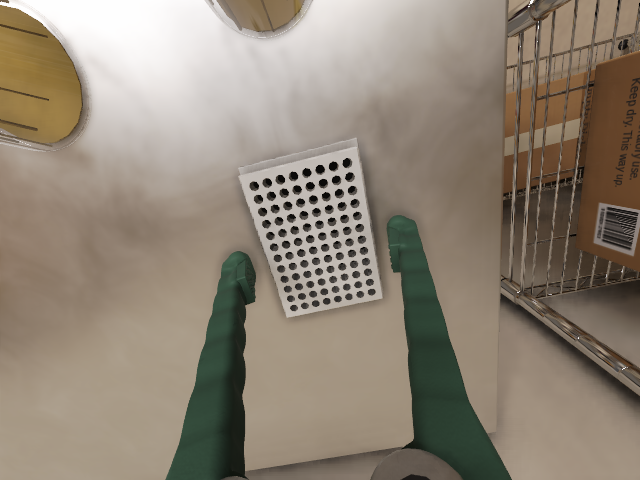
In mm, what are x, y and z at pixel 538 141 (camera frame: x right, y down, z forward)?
(590, -266, 650)

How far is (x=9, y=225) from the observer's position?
0.601ft

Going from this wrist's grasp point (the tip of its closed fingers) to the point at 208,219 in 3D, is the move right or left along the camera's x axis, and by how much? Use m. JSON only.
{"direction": "left", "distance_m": 0.084}

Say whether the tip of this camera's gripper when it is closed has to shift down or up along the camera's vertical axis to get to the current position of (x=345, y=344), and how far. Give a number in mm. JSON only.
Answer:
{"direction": "down", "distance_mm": 92}

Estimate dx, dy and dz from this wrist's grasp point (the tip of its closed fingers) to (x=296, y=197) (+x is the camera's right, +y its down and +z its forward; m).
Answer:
(-0.015, -0.035, -0.011)

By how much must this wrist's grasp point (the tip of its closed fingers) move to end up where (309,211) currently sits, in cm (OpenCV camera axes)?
(-0.6, -2.6, -0.7)

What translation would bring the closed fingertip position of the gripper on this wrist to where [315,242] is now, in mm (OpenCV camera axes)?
(-2, -4, 1)

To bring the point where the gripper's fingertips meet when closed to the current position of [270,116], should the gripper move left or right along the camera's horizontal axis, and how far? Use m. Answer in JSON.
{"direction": "left", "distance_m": 0.032}

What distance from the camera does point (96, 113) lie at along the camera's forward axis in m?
0.16

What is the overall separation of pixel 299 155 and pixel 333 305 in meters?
0.12

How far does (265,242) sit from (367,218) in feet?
0.24

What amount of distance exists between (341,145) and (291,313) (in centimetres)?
13.3

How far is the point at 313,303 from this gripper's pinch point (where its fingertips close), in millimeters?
51

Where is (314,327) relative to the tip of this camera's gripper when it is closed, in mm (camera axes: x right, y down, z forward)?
(-4, 73, 45)

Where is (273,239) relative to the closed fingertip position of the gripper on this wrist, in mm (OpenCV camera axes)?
(-33, -7, 0)

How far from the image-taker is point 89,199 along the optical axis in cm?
17.7

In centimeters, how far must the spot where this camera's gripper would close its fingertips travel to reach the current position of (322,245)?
1.3

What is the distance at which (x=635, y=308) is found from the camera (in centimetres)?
38.6

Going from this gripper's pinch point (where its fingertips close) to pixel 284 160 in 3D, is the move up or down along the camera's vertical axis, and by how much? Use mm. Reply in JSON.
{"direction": "up", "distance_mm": 61}

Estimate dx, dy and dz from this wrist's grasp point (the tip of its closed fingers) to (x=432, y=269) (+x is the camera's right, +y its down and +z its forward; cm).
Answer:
(9.4, 1.8, 2.6)
